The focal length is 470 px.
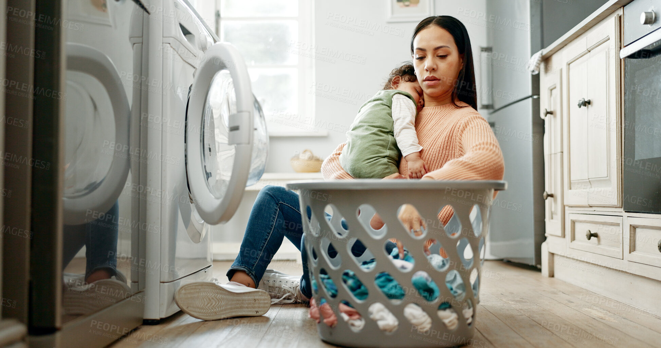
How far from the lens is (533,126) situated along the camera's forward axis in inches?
82.4

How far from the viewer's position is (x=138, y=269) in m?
1.07

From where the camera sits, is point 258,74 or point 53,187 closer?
point 53,187

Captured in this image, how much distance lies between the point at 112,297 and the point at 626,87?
145 cm

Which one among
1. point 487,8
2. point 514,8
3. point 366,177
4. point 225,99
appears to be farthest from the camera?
point 487,8

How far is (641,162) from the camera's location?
4.27ft

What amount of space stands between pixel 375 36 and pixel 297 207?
173cm

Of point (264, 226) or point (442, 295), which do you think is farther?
point (264, 226)

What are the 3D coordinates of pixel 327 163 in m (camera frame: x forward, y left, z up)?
(1.27, 0.01, 0.03)

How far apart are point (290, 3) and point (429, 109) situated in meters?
1.98

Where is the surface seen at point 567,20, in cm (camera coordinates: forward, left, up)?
(186, -93, 61)

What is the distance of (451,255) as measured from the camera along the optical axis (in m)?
0.83

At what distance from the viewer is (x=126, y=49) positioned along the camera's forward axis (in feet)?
3.29

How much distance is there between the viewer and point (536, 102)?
2111mm

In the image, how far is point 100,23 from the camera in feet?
2.85

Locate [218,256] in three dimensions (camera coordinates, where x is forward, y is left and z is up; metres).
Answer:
(2.62, 0.62, -0.46)

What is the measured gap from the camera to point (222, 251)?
8.48 ft

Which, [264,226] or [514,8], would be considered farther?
[514,8]

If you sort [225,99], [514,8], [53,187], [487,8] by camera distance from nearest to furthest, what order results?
[53,187]
[225,99]
[514,8]
[487,8]

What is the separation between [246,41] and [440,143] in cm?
210

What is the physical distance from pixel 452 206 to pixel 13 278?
70 cm

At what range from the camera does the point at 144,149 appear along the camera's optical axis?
3.57 ft

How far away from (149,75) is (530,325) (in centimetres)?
106
